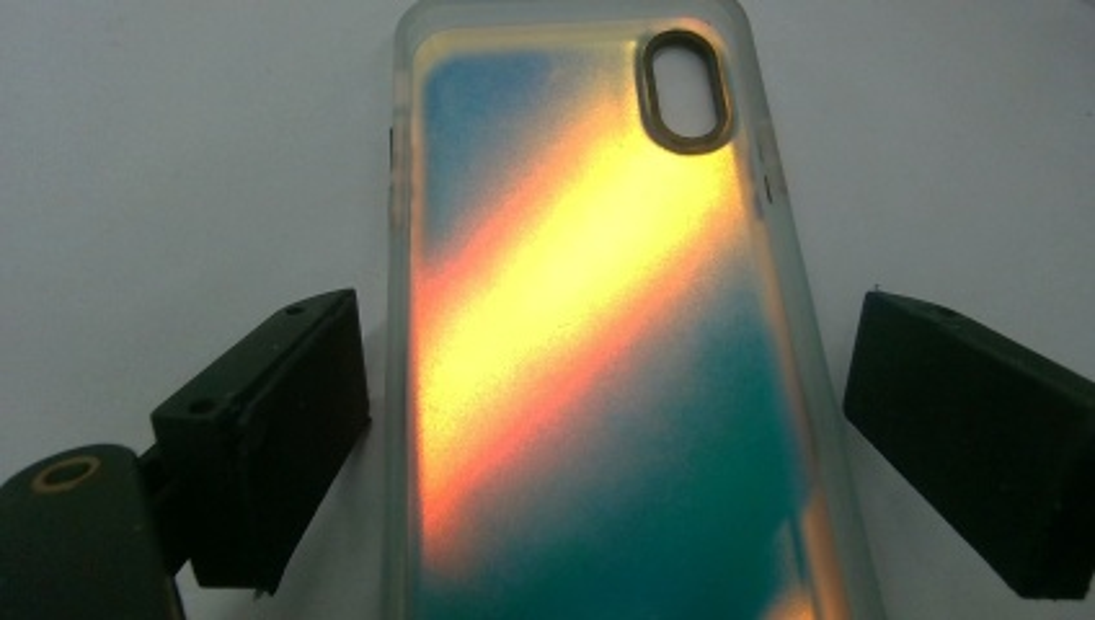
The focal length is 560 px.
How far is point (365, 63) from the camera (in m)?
0.125
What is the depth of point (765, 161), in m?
0.118
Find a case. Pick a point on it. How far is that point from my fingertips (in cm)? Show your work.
Where the fingertips would meet: at (597, 320), depth ≈ 11.2 cm
Case: at (595, 360), depth ≈ 10.3 cm
Forward = object depth - fingertip depth = 10.3 - 11.2 = -0.9 cm
Right of the fingertips ≈ -0.1 cm
Down from the fingertips ≈ 0.7 cm
Distance = √(forward² + right² + down²) = √((-0.9)² + (-0.1)² + 0.7²) = 1.1 cm
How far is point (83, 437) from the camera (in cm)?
9.6
